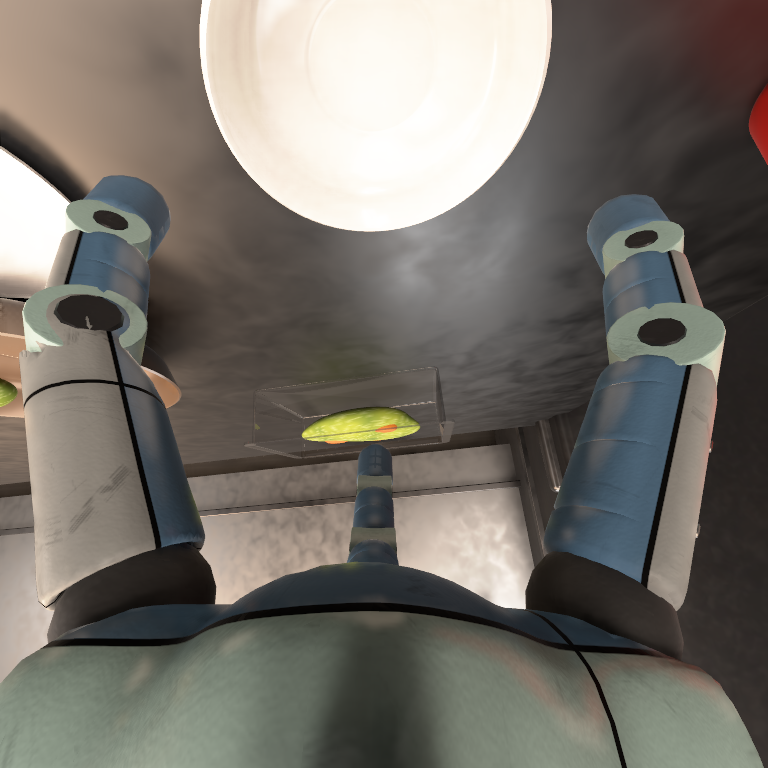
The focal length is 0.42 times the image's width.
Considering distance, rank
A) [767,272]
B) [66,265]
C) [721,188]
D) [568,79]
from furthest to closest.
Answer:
[767,272]
[721,188]
[568,79]
[66,265]

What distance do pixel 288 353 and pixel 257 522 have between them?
1.555 metres

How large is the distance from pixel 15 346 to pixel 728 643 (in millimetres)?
1423

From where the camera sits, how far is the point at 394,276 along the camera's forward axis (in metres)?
0.308

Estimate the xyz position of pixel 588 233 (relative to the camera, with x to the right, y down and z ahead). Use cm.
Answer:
(6.2, -4.6, 10.6)

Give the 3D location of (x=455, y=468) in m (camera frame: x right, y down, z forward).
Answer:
(0.341, 0.403, 1.671)

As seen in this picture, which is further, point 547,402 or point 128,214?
point 547,402

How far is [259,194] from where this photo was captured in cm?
21.5

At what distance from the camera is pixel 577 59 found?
161 mm

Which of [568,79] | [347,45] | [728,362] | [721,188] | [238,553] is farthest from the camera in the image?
[238,553]

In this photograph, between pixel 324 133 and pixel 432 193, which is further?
pixel 432 193

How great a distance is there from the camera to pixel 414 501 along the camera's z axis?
5.426ft

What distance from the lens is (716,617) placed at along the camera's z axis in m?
0.839

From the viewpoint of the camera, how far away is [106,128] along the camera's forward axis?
171 mm

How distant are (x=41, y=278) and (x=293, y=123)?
233 mm

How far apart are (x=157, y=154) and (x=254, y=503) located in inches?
71.15

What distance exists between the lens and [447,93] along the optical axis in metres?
0.161

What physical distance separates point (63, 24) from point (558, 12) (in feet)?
0.640

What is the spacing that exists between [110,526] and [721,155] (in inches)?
13.40

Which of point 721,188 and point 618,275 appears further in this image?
point 721,188

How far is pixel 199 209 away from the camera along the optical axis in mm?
221

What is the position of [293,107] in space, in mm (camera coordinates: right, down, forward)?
(-41, -126, 159)

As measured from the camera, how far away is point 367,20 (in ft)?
0.445
